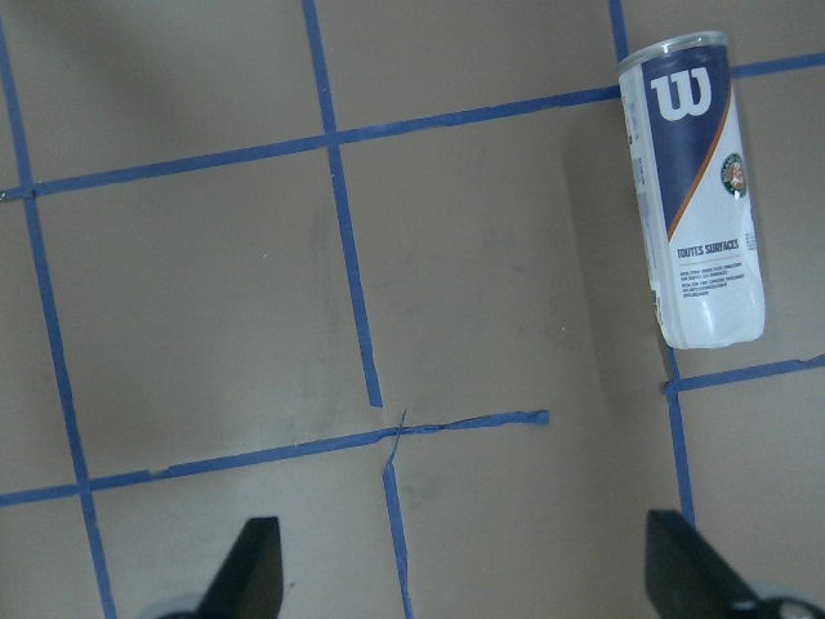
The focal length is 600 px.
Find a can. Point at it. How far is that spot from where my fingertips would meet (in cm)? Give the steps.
Where the fingertips would meet: at (459, 525), depth ≈ 16.0 cm
Can: at (690, 194), depth ≈ 41.4 cm
Forward = object depth - fingertip depth = 41.4 - 16.0 = 25.4 cm
Right of the fingertips ≈ 17.8 cm
Down from the fingertips ≈ -13.7 cm
Straight-line distance = √(forward² + right² + down²) = √(25.4² + 17.8² + (-13.7)²) = 33.9 cm
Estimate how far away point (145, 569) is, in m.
0.493
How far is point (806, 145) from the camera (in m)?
0.480
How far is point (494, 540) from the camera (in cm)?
49.6
